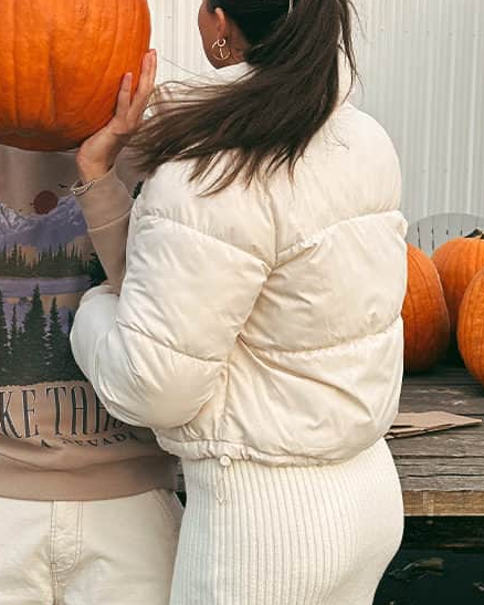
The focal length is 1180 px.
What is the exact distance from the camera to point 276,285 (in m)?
1.65

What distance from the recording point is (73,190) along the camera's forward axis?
5.91 ft

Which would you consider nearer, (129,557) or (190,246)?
(190,246)

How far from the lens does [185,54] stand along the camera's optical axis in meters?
7.50

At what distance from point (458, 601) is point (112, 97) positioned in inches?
116

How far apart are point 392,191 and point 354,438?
1.21ft

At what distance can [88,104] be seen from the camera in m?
1.86

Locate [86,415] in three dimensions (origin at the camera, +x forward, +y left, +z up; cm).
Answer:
(187, 25, -18)

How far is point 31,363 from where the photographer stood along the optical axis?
187cm

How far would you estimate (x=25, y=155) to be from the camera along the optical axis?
1.97 meters

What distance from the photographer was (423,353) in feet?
11.3

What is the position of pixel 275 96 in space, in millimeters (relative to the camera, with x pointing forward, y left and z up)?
(1623, -46, 283)

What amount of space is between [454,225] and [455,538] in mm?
6186

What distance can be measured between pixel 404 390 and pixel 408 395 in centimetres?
5

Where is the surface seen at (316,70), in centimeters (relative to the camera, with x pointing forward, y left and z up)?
(166, -10, 33)

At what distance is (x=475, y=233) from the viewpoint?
4008 millimetres

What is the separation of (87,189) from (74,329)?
21 cm

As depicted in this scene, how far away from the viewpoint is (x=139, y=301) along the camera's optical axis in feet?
5.26

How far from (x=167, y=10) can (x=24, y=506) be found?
232 inches
